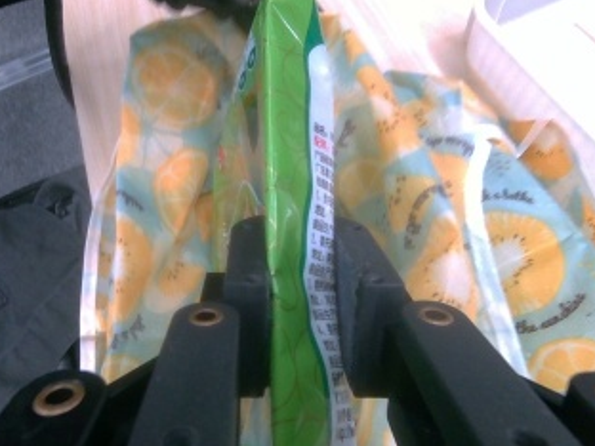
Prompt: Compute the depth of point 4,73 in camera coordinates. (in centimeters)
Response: 122.2

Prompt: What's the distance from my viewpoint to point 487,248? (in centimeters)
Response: 18.3

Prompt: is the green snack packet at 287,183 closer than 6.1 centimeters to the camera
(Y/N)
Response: N

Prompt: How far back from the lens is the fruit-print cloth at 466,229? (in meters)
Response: 0.186

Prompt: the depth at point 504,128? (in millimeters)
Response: 243

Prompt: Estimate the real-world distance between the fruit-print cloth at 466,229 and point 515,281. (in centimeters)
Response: 3.2

